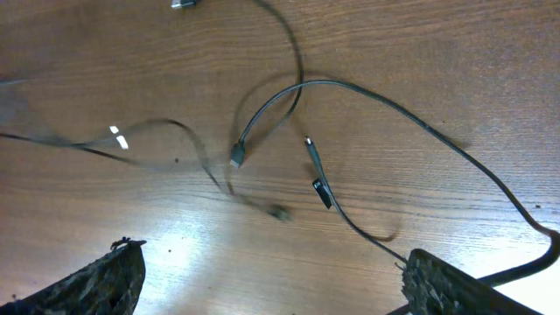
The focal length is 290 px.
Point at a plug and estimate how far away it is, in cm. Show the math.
Pixel: (238, 150)
Endpoints: (236, 167), (239, 142)
Size in pixels = √((239 − 236)² + (167 − 142)²) = 25 px
Actual size ≈ 3.2 cm
Depth = focal length × actual size / size in pixels = 290 × 3.2 / 25 = 37.1 cm
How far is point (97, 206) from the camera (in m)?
0.45
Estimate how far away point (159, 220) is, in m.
0.41
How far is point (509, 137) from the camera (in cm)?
24.7
